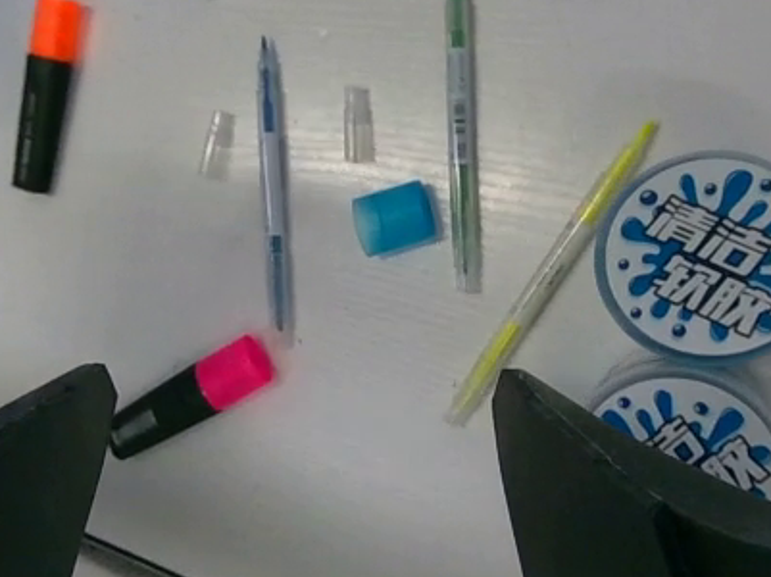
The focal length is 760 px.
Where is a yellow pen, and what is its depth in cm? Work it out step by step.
Position in the image: (577, 231)
Opposite edges: (451, 424), (652, 121)
Size in the image = sqrt((652 - 451)^2 + (424 - 121)^2) = 364 px
Actual size: about 14.5 cm
Distance = focal length * actual size / size in the image = 760 * 14.5 / 364 = 30.3 cm
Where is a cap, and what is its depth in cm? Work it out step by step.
Position in the image: (395, 218)
Opposite edges: (356, 231), (433, 208)
Size in the image = sqrt((433 - 356)^2 + (231 - 208)^2) = 80 px
Actual size: about 3.5 cm
Distance = focal length * actual size / size in the image = 760 * 3.5 / 80 = 33.2 cm
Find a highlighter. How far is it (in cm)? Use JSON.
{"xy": [62, 16], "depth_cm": 39.4}
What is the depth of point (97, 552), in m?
0.412
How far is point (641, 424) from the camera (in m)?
0.228
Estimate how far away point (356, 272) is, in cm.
34.1
